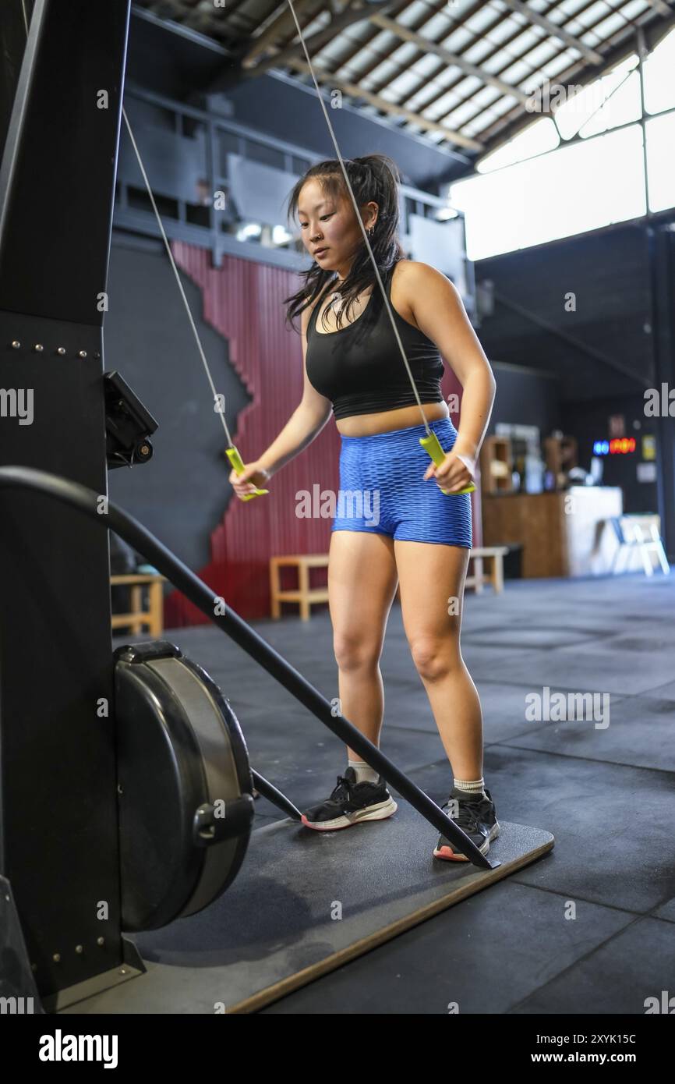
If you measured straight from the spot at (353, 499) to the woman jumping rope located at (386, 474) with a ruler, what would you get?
Measured in 3D, the distance from the spot at (353, 499) to the woman jumping rope located at (386, 474) is 0.11 metres.
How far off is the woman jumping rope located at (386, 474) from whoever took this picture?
The woman jumping rope located at (386, 474) appears at a camera distance of 2.77 metres.
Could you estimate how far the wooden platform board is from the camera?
The distance from the camera to the wooden platform board is 2.45 metres.
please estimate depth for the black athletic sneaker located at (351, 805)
Judging by eye, the black athletic sneaker located at (351, 805) is 2.93 metres from the camera.
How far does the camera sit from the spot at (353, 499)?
The spot at (353, 499) is at a depth of 2.84 metres.
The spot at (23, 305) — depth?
The spot at (23, 305) appears at a camera distance of 2.14 metres.
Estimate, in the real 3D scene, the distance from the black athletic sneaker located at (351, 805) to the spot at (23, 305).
Going straight from the black athletic sneaker located at (351, 805) to the spot at (23, 305) covers 1.38 metres.
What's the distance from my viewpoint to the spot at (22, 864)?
The camera's distance to the spot at (22, 864) comes out to 2.11 metres.
